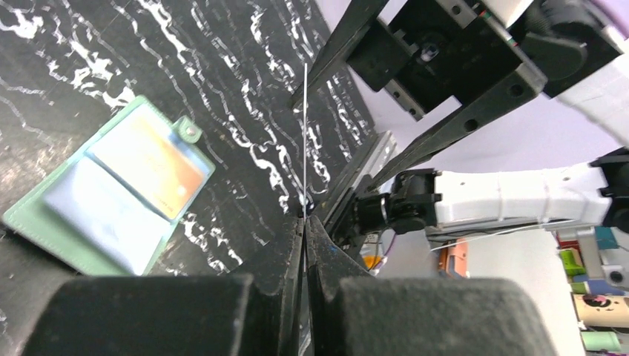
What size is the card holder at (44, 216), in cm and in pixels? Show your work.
Actual size ≈ 15.9 cm
Opposite edges: (58, 257), (201, 131)
Apparent size = sqrt((201 - 58)^2 + (257 - 131)^2) = 191 px
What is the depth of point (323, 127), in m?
0.558
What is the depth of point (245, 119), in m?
0.415
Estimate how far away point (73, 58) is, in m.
0.271
